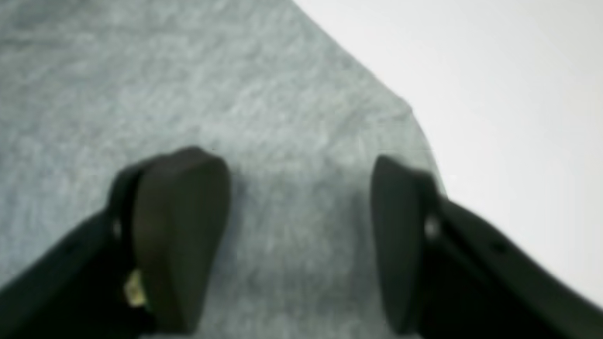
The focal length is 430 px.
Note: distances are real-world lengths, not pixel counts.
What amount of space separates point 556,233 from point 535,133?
38 mm

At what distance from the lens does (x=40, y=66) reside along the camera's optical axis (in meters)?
0.15

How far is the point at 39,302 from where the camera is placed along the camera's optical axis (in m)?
0.06

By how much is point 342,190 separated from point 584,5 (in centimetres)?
13.0

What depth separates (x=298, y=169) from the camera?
14.9cm

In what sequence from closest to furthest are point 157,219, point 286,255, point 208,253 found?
point 157,219
point 208,253
point 286,255

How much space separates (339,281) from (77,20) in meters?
0.13

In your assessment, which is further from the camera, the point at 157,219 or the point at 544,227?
the point at 544,227

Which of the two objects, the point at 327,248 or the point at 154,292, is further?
the point at 327,248

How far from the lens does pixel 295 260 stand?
0.14 meters

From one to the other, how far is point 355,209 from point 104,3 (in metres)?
0.12

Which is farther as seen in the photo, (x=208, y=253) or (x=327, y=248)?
(x=327, y=248)

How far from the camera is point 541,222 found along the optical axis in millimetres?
157

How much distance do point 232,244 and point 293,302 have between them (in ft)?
0.09

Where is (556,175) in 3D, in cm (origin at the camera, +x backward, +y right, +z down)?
(-16.2, 9.5, 0.3)

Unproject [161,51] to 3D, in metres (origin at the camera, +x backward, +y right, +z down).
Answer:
(-0.155, -0.050, -0.042)

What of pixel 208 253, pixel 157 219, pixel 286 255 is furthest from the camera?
pixel 286 255

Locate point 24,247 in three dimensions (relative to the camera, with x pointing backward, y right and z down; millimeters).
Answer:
(-133, -90, 25)

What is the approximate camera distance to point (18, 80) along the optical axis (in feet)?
0.48

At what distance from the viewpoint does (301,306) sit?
0.456 ft

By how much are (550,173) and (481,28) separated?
0.205 feet

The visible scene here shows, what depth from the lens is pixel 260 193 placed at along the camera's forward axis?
14.6cm

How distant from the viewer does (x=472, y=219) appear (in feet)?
0.28
